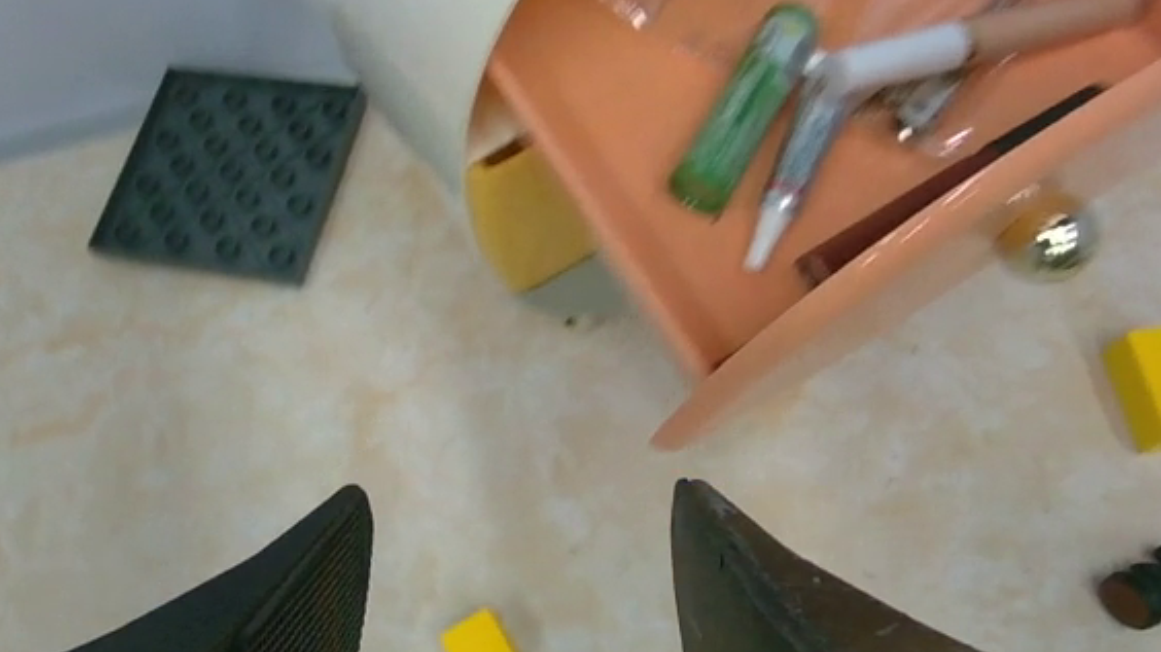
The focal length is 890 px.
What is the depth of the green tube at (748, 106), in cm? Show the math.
Actual span ≈ 7.0 cm
Edge pixels: (689, 206), (807, 8)
Apparent span = √((807 − 689)² + (206 − 8)²) = 230 px
Depth = focal length × actual span ÷ apparent span = 890 × 7.0 ÷ 230 = 27.1 cm
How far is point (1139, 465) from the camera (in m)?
0.390
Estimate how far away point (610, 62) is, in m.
0.278
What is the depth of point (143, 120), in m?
0.521
